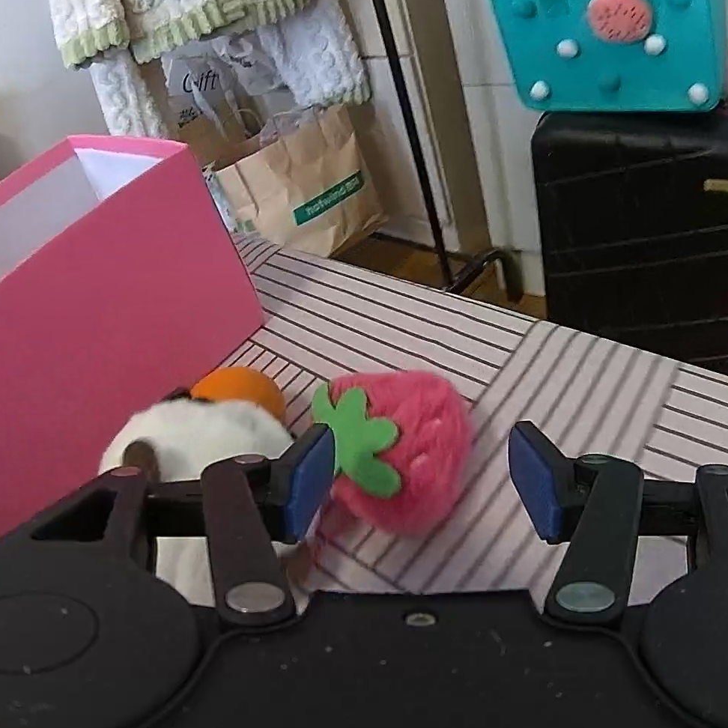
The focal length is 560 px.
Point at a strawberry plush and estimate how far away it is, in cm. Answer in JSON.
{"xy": [405, 452], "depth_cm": 18.1}
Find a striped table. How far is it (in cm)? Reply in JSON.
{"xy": [690, 422], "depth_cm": 20.1}
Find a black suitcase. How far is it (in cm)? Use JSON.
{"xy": [652, 234], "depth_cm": 74.4}
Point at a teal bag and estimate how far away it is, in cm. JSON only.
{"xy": [611, 25], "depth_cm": 61.3}
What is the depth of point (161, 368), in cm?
25.6
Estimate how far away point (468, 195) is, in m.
1.27
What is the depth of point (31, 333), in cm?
19.5
